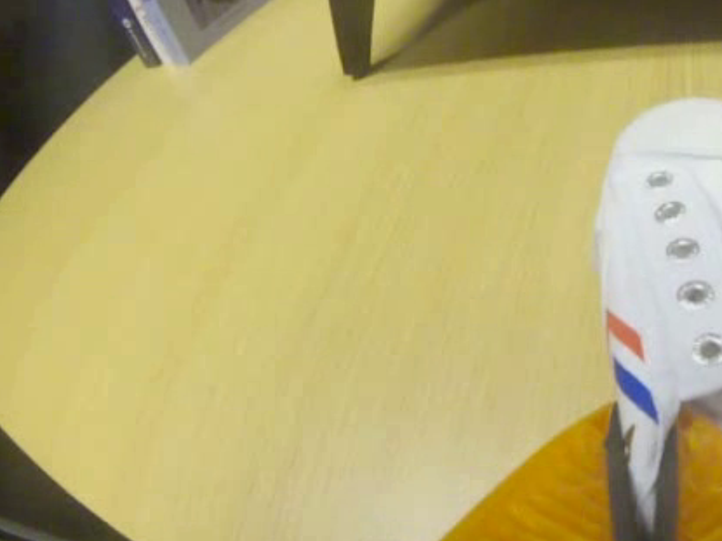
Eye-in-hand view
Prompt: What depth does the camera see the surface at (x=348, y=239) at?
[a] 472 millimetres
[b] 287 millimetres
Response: b

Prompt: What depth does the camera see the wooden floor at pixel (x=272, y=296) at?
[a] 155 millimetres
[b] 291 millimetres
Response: b

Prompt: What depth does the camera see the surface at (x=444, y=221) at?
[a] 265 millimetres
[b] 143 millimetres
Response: a

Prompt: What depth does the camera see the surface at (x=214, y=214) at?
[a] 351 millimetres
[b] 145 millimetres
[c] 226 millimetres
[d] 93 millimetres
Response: a

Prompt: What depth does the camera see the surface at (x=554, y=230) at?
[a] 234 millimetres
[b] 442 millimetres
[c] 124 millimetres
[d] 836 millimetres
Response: a

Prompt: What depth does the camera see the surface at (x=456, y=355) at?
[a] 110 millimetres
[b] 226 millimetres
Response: b

